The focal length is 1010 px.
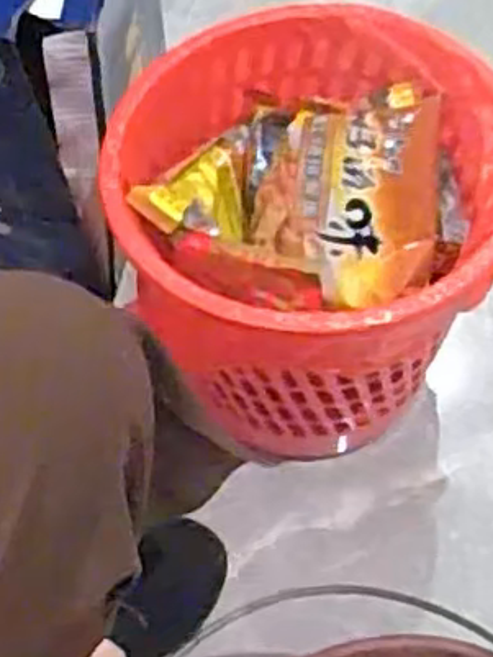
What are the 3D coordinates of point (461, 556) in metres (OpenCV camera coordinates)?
(0.166, 0.178, 0.799)

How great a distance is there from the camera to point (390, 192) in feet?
2.27

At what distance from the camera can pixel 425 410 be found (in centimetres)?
85.9

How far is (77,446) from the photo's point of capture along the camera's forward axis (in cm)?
35.9

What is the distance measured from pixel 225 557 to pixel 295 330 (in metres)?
0.24

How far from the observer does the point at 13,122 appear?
742 mm

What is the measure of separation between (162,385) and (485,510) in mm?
458

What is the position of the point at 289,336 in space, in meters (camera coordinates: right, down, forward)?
(0.025, 0.005, 0.613)

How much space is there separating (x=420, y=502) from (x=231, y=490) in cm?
15.3

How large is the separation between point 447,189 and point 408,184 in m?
0.08

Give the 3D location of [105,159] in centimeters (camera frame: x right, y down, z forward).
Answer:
(-9.6, -11.4, 67.9)

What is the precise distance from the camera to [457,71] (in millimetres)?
706

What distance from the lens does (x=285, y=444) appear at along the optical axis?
83.1 centimetres

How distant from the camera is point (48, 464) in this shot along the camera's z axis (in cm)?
35.7

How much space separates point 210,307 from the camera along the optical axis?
1.996ft

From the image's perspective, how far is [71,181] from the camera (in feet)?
2.59
